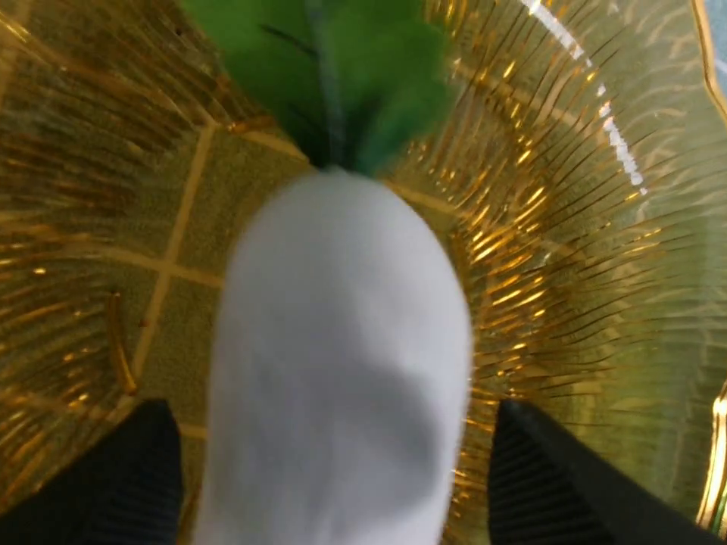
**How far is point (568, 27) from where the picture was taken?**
7.4 inches

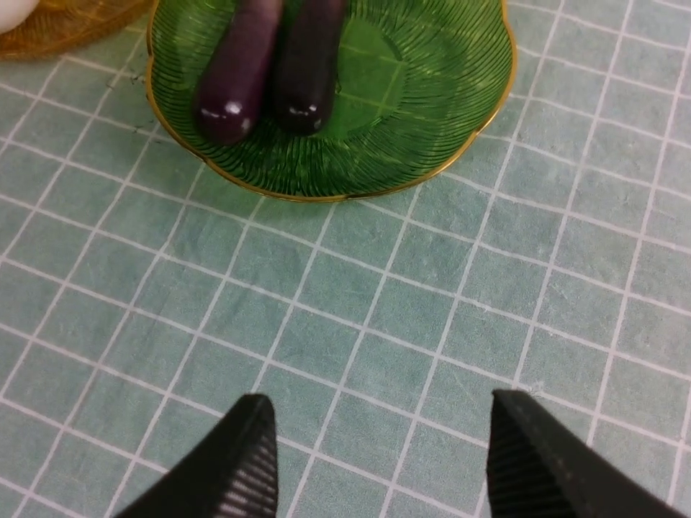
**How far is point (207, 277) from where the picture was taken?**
16.7 inches

